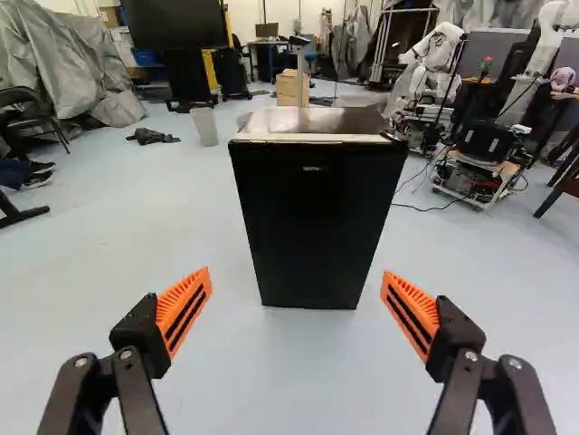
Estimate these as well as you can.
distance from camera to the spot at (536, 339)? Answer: about 0.93 metres
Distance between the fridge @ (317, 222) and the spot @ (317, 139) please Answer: about 0.25 metres
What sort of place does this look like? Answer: A robotics lab or workshop
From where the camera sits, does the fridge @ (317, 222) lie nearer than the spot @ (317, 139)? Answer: no
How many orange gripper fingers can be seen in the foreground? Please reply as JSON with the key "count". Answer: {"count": 2}
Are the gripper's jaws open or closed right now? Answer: The gripper is open, with its two fingers spread wide apart.
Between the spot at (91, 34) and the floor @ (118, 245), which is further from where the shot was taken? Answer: the spot at (91, 34)
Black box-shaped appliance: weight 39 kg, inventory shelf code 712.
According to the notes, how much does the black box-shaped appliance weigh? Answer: The notes say that it weighs 39 kg.
